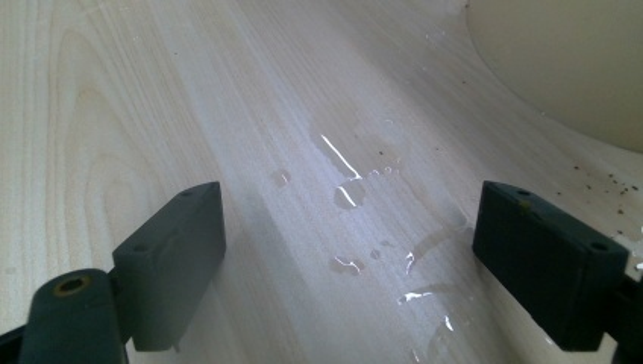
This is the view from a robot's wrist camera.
Looking at the spot at pixel (58, 288) and the spot at pixel (343, 200), the one further back is the spot at pixel (343, 200).
As far as I can tell, the spot at pixel (279, 294) is 9.7 cm from the camera.
Along the viewing axis, the spot at pixel (210, 46) lies beyond the spot at pixel (404, 337) by 5.9 cm.
Seen from the camera, the spot at pixel (627, 143) lies at a depth of 11.9 cm.
